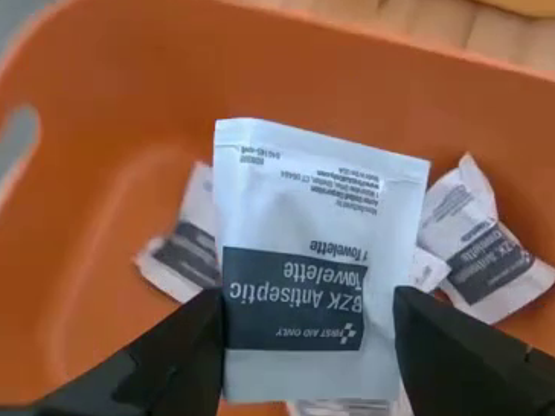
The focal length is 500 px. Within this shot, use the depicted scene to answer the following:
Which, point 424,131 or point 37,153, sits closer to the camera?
point 37,153

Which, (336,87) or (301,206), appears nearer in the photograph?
(301,206)

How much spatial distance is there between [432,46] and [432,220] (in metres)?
0.066

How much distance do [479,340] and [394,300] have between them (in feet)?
0.098

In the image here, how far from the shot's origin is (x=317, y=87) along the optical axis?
0.180 meters

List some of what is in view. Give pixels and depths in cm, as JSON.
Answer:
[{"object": "orange bin", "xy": [81, 147], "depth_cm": 18.1}, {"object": "white antiseptic towelette packet", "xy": [308, 259], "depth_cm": 10.1}]

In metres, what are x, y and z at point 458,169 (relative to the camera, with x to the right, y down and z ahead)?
(0.068, -0.014, 0.188)

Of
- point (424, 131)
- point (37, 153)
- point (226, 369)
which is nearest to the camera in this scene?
point (226, 369)

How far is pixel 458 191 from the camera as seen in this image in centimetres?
18.7

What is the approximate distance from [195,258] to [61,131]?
0.221 ft

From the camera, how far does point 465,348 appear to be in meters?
0.075

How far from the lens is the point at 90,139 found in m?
0.184

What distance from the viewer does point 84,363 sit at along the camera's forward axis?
176 mm

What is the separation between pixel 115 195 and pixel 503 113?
0.492ft

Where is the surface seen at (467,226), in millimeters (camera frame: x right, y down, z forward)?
(71, 7, 186)

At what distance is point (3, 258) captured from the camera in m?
0.153

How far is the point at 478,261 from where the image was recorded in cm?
18.6

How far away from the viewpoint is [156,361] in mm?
69
